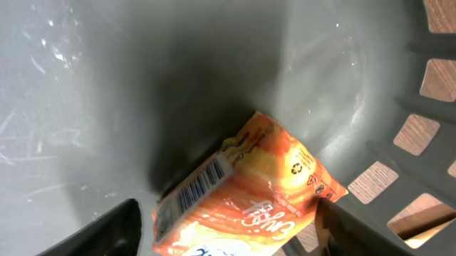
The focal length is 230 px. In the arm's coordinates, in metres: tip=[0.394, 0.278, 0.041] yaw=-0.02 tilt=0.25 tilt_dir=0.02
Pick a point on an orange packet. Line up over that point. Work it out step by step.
Orange packet: pixel (239, 207)
Spot straight below the gripper: (226, 210)
Error right in the picture ≈ 0.003 m
Error up in the picture ≈ 0.009 m
Picture right, in the arm's axes = (cos(yaw), sin(yaw)) = (cos(-0.02), sin(-0.02)) = (1.000, -0.020)
Picture up, in the arm's axes = (-sin(yaw), cos(yaw)) = (0.020, 1.000)
Move = error right · picture right + error up · picture up = 0.003 · (1.000, -0.020) + 0.009 · (0.020, 1.000) = (0.003, 0.009) m
Goal = tip + move = (0.394, 0.278) + (0.003, 0.009) = (0.397, 0.287) m
Distance to move = √(0.003² + 0.009²) = 0.009 m
Lined up to begin with (within 0.02 m)? 0.009 < 0.02, so yes
